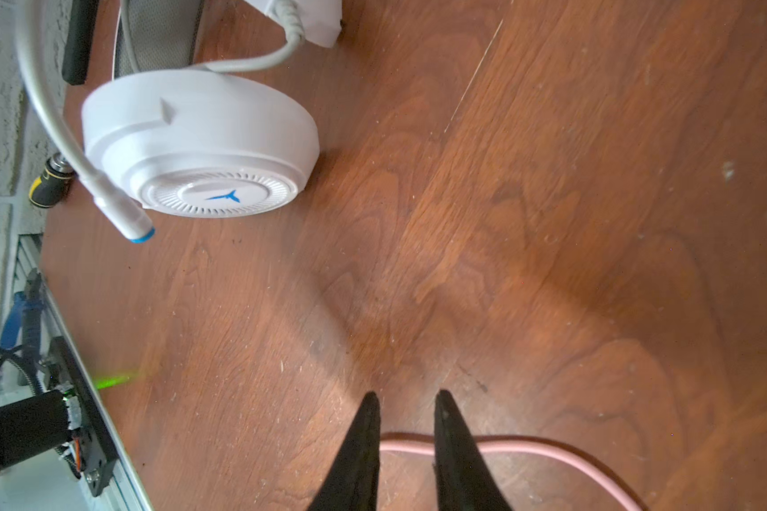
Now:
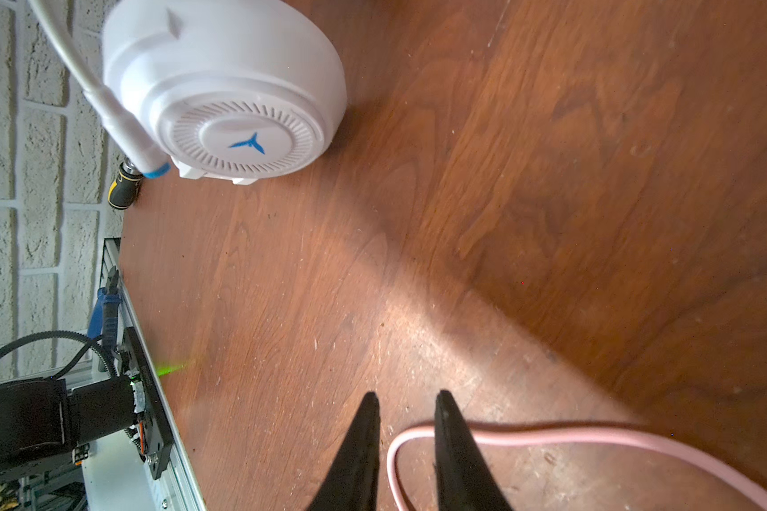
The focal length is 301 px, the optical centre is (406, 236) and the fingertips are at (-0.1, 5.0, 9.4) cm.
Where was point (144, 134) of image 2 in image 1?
[135, 209]
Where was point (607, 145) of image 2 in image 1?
[529, 232]
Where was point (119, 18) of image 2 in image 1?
[107, 100]
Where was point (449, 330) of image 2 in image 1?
[405, 361]
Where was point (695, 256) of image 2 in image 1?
[580, 321]
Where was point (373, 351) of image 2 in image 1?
[338, 375]
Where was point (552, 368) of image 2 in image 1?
[484, 395]
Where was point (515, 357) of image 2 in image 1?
[457, 385]
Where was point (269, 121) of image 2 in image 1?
[248, 182]
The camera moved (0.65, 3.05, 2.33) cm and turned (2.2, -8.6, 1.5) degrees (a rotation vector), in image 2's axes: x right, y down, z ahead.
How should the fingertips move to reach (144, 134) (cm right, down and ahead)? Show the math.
In image 1: (135, 209)
Lens distortion: small
With the camera's turn undone = (135, 209) rotated by (-2.2, 8.6, -1.5) degrees = (208, 229)
Disparity in y = 229 - 134 = 95 px
Pixels from centre = 229 - 236 = -7 px
Depth = (focal length · move down - pixels from centre · move ahead) / disparity = (301 · 3.05 - (-7) · 2.33) / 95 = (918.05 - (-16.31)) / 95 = 934.36 / 95 = 9.8 cm
Right of the camera ≈ -8.6 cm
Down from the camera ≈ -3.1 cm
Offset = (right, down, depth) - fingertips = (-8.6, -3.1, 9.8) - (-0.1, 5.0, 9.4) = (-8.5, -8.1, 0.4) cm
Would the fingertips close on that exact spot? no
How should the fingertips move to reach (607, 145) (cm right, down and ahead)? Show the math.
In image 1: (529, 232)
Lens distortion: small
With the camera's turn undone = (529, 232) rotated by (-2.2, 8.6, -1.5) degrees = (586, 240)
Disparity in y = 240 - 145 = 95 px
Pixels from centre = 240 - 236 = 4 px
Depth = (focal length · move down - pixels from centre · move ahead) / disparity = (301 · 3.05 - 4 · 2.33) / 95 = (918.05 - 9.32) / 95 = 908.73 / 95 = 9.6 cm
Right of the camera ≈ 6.4 cm
Down from the camera ≈ -2.7 cm
Offset = (right, down, depth) - fingertips = (6.4, -2.7, 9.6) - (-0.1, 5.0, 9.4) = (6.5, -7.7, 0.2) cm
Would the fingertips close on that exact spot? no
